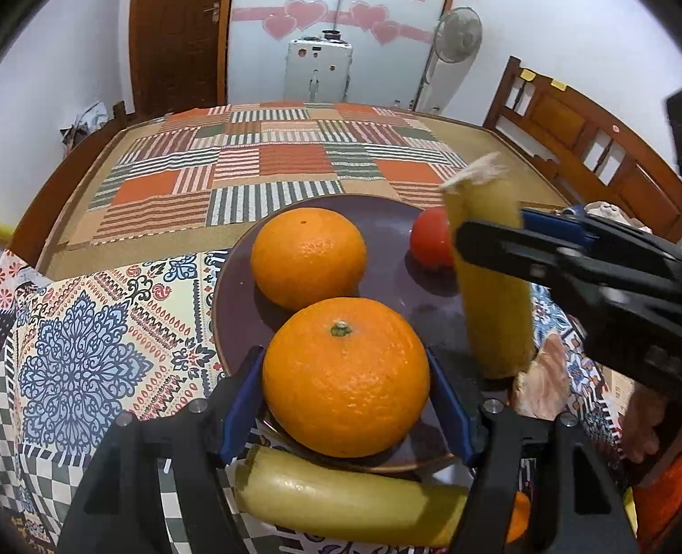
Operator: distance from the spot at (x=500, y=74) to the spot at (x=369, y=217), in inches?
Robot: 67.1
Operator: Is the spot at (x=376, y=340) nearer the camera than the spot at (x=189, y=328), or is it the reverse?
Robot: spot at (x=376, y=340)
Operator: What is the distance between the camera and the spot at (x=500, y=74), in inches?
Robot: 42.7
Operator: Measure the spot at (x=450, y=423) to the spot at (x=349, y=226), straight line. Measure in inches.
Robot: 4.2
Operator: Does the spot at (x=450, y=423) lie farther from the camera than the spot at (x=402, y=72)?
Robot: nope
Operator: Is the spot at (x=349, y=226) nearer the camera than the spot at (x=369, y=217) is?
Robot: yep
